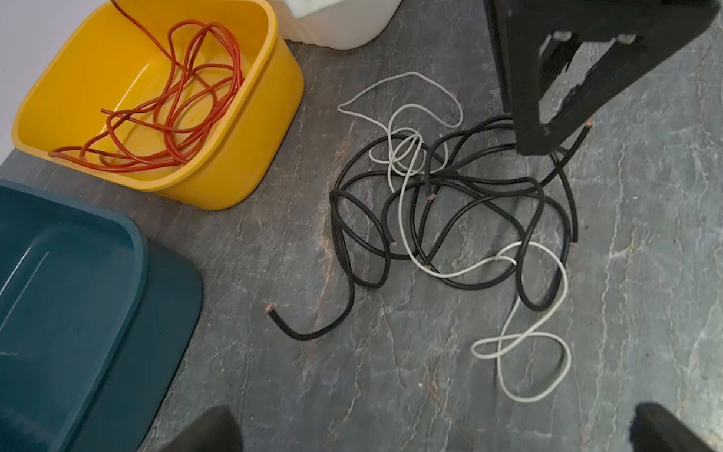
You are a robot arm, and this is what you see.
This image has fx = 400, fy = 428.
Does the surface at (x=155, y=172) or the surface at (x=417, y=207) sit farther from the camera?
The surface at (x=155, y=172)
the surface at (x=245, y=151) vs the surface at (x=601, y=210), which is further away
The surface at (x=245, y=151)
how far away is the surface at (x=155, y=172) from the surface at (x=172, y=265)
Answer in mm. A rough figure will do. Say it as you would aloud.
One hundred thirty millimetres
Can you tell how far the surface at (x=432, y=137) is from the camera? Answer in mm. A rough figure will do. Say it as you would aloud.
Two hundred eighty-nine millimetres
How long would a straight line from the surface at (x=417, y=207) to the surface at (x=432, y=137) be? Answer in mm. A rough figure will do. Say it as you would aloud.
Fifty-four millimetres
